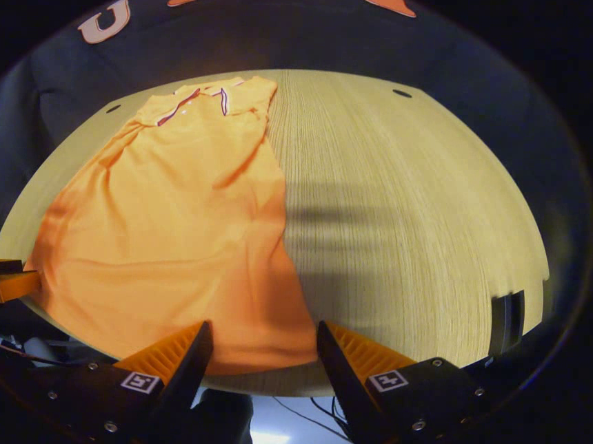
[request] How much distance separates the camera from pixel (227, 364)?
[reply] 0.114 m
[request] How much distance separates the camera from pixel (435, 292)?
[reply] 0.151 m
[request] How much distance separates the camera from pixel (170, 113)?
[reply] 0.299 m
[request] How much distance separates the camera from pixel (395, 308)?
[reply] 0.144 m
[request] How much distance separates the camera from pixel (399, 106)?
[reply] 0.362 m
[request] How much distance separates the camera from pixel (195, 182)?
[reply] 0.205 m
